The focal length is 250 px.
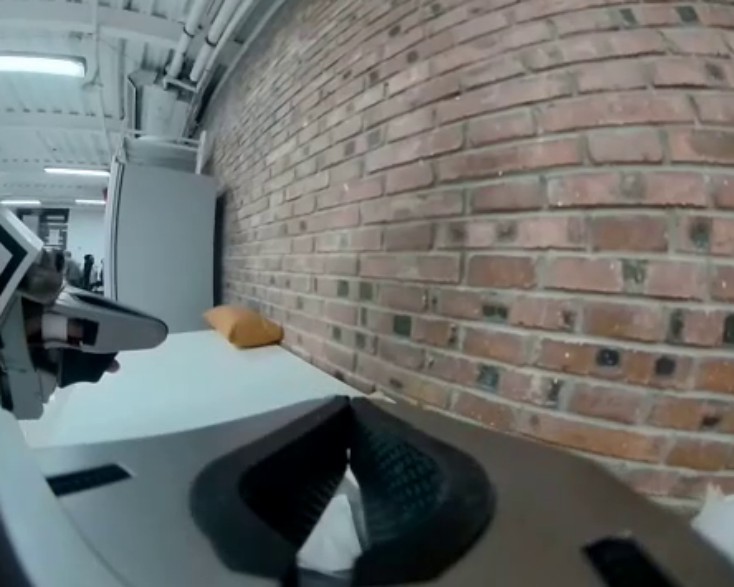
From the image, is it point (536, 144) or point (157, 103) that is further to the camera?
point (157, 103)

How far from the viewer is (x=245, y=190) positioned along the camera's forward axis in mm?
1014

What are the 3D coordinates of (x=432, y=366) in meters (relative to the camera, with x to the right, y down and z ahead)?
(0.122, 0.136, 0.454)

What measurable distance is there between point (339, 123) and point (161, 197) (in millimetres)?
993

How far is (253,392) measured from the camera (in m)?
0.512

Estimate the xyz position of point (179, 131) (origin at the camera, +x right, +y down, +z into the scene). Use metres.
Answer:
(-2.100, -1.801, 2.020)

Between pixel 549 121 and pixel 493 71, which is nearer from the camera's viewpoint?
pixel 549 121

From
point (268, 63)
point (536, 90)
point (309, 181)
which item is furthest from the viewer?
point (268, 63)

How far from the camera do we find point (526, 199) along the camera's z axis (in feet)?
1.061

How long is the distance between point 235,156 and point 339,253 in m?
1.047

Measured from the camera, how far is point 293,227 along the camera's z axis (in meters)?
0.744

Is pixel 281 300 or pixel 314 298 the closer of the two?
pixel 314 298

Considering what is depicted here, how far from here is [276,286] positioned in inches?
32.88

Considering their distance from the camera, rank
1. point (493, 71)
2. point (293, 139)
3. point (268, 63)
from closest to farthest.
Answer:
point (493, 71) < point (293, 139) < point (268, 63)

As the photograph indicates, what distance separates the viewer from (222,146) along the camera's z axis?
130.5cm

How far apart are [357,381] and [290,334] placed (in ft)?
1.029

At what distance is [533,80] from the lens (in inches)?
10.90

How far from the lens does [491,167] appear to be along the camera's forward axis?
1.148ft

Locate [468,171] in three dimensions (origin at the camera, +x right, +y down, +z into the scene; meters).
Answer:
(0.174, -0.203, 0.376)

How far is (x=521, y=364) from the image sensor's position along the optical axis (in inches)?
13.71

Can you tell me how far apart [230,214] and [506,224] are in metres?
1.275

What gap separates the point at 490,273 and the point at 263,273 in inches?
31.22

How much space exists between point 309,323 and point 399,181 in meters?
0.456
